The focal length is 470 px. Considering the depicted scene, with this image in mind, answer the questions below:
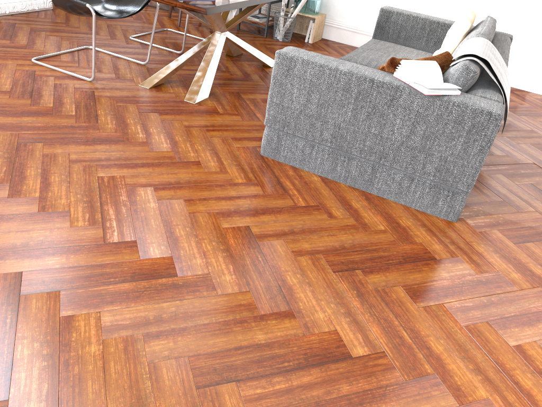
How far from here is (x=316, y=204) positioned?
2.55 metres

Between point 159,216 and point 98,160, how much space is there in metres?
0.63

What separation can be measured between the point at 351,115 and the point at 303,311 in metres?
1.22

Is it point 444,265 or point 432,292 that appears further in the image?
point 444,265

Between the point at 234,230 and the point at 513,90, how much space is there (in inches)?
171

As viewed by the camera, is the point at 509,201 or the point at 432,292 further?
the point at 509,201

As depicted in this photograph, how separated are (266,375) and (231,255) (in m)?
0.64

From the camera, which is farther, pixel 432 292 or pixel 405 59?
pixel 405 59

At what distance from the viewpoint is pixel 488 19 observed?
13.0 feet

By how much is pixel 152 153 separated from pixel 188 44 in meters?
2.48

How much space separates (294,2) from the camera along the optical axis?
18.3 feet

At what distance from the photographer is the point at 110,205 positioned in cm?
226

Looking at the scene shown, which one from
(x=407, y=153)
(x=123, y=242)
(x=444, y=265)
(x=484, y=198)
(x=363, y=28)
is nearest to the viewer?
(x=123, y=242)

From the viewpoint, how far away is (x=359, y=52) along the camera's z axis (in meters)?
4.00

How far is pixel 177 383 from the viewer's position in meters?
1.51

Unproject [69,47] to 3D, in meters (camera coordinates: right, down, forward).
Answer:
(-1.79, -1.48, 4.17)

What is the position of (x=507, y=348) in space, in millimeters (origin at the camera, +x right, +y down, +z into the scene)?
(935, 533, 1853)

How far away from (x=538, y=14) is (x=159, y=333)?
5217 millimetres

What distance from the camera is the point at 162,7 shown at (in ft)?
20.0

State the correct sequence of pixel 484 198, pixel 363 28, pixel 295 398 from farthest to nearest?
pixel 363 28 → pixel 484 198 → pixel 295 398

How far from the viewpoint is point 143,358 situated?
1.56 meters

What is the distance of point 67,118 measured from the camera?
9.76ft

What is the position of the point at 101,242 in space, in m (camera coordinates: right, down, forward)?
(-0.73, 0.13, 2.02)
